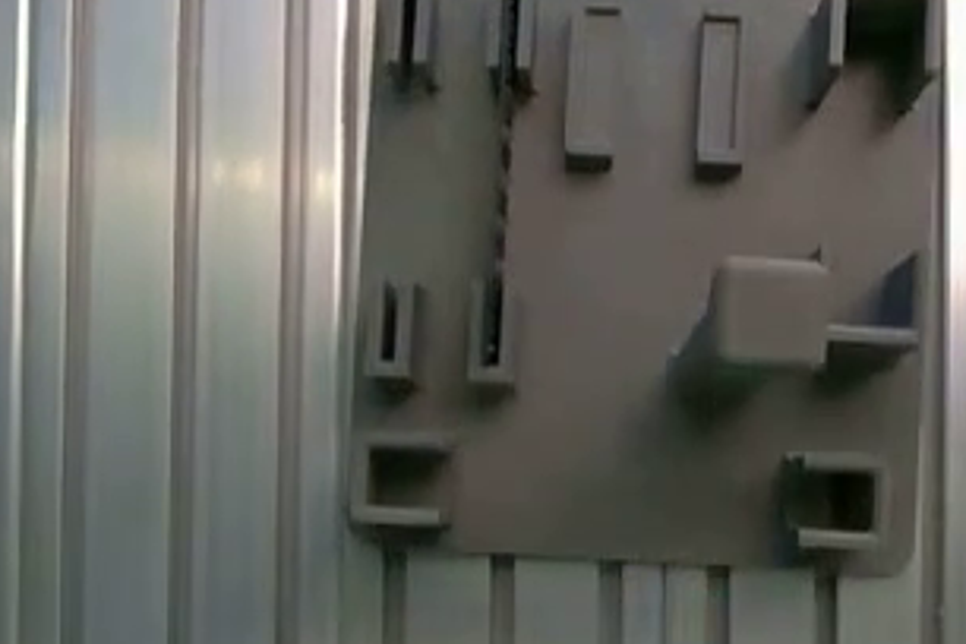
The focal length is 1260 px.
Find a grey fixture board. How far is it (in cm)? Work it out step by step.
Pixel: (655, 187)
Edge pixels: (360, 250), (934, 278)
Size in pixels = √((934 - 360)² + (278 - 250)²) = 575 px
Real size ≈ 20.2 cm
Depth = focal length · real size / size in pixels = 1260 · 20.2 / 575 = 44.3 cm
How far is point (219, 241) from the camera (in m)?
0.457
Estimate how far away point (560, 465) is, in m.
0.453
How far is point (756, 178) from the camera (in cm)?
45.4
